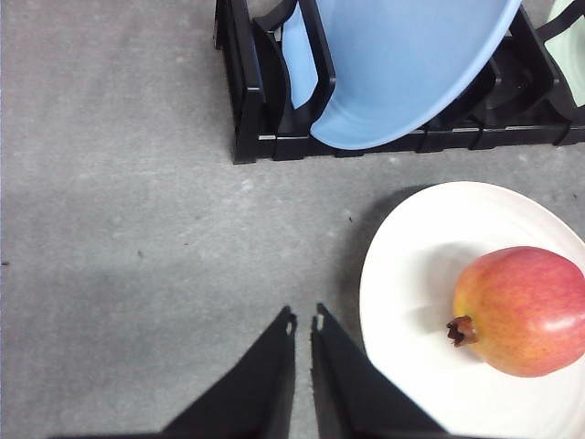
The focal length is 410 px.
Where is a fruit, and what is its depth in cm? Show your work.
Position in the image: (518, 301)
Edges: (515, 247), (515, 375)
Size in pixels = 375 - 247 = 128 px
Physical size ~ 7.4 cm
Distance = focal length * physical size / size in pixels = 410 * 7.4 / 128 = 23.7 cm
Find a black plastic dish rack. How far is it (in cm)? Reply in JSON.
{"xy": [518, 102], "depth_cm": 34.1}
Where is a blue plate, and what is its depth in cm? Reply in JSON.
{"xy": [407, 57], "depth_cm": 26.5}
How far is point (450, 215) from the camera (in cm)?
32.0
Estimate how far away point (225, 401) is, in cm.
7.6
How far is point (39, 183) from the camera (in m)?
0.27
